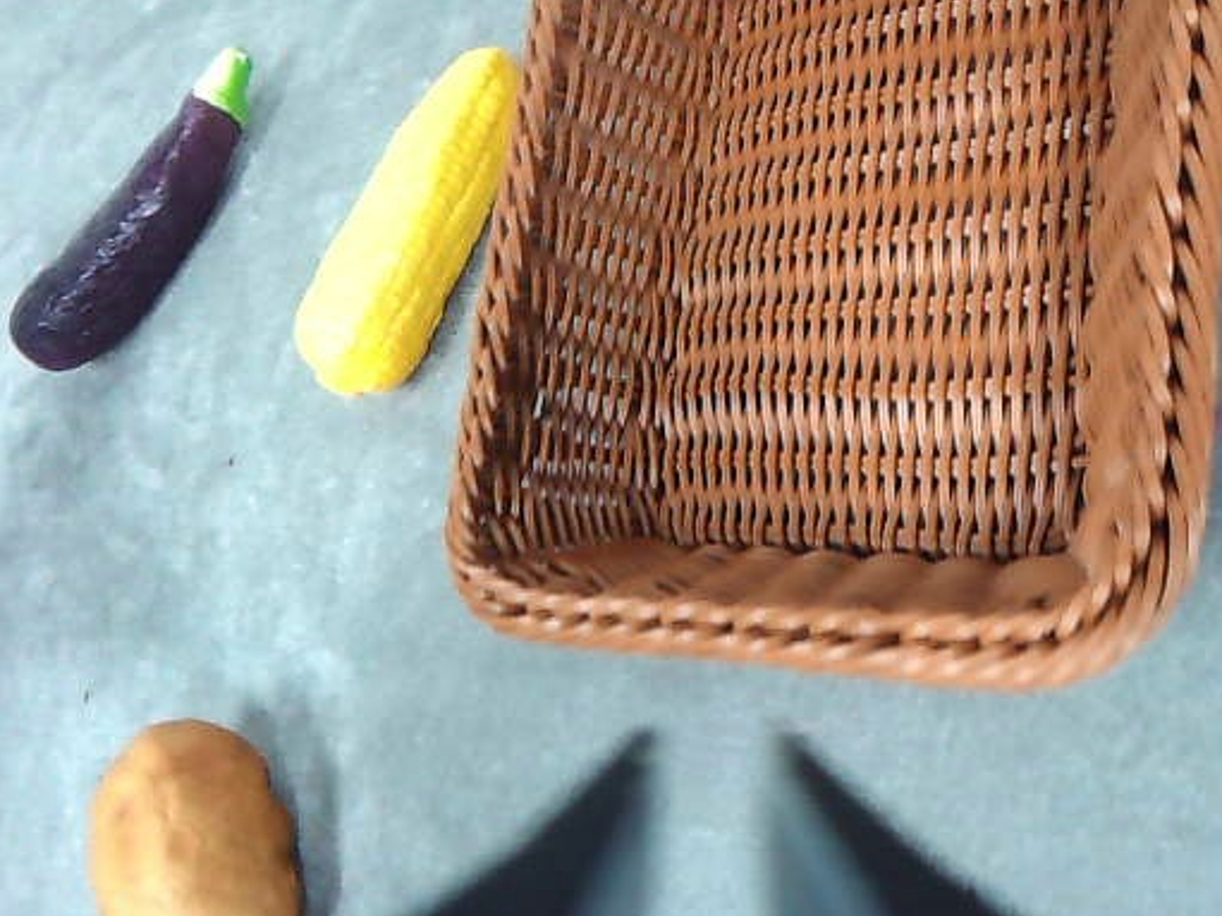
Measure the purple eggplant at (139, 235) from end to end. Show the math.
Real span: about 14.7 cm
Edge pixels: (36, 361), (247, 105)
Span in the image = sqrt((247 - 36)^2 + (361 - 105)^2) = 332 px
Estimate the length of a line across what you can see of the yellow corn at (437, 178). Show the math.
Real span: about 13.7 cm
Edge pixels: (332, 389), (501, 51)
Span in the image = sqrt((501 - 332)^2 + (389 - 51)^2) = 378 px
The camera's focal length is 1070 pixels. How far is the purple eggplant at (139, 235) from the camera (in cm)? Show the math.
Depth = focal length * real span / span in the image = 1070 * 14.7 / 332 = 47.4 cm
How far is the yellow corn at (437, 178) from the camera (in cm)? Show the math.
Depth = focal length * real span / span in the image = 1070 * 13.7 / 378 = 38.8 cm
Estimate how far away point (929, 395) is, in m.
0.292
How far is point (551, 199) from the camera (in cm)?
31.0
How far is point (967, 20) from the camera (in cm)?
31.1
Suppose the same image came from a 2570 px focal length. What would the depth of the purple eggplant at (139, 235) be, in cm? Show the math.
Depth = focal length * real span / span in the image = 2570 * 14.7 / 332 = 113.8 cm
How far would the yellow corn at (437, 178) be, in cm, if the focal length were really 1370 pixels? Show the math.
Depth = focal length * real span / span in the image = 1370 * 13.7 / 378 = 49.7 cm
